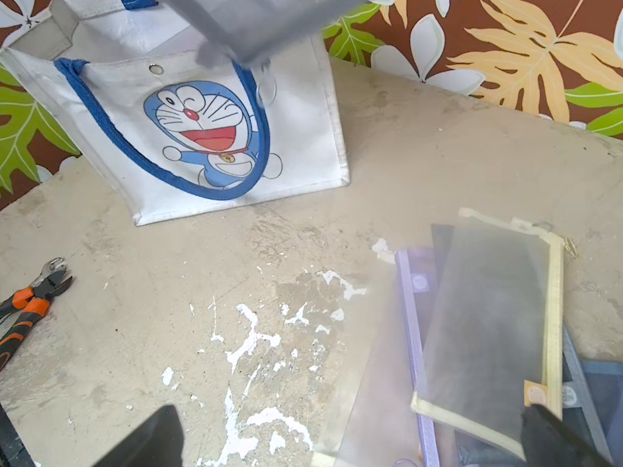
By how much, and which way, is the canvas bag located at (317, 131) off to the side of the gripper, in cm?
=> left by 4.5 centimetres
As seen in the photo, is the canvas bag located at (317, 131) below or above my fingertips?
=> above
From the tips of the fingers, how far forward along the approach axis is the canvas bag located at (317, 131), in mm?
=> 385 millimetres
